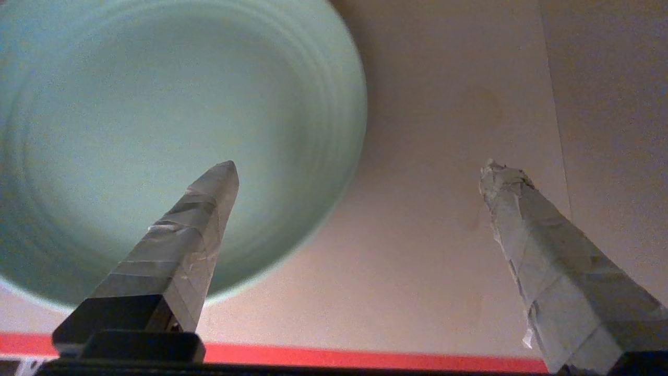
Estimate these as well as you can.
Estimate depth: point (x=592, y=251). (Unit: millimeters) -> It's roughly 80 mm from the lens.
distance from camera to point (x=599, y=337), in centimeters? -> Close to 6.5 cm.
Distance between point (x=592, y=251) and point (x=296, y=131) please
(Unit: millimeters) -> roughly 143 mm
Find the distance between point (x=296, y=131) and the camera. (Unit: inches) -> That's 7.3 in.
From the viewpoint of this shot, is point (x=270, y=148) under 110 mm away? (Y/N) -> N.
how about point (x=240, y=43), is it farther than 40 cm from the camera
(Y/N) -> N.
